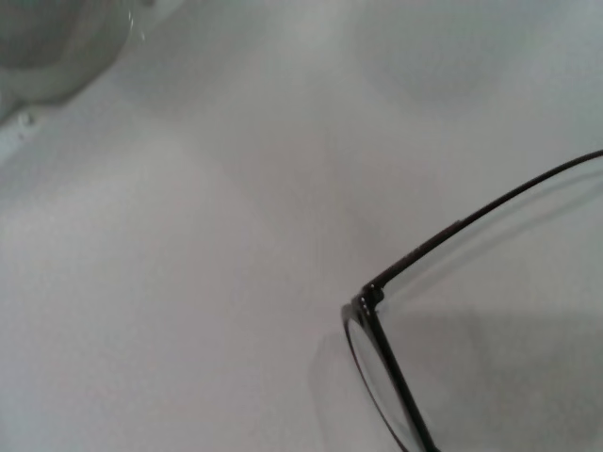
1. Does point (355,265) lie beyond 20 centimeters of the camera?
yes
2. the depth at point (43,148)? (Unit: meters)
0.37 meters
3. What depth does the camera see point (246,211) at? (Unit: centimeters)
34 centimeters
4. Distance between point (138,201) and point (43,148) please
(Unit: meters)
0.07 meters
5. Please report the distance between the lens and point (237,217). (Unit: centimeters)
34 centimeters
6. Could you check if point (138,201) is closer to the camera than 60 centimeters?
yes
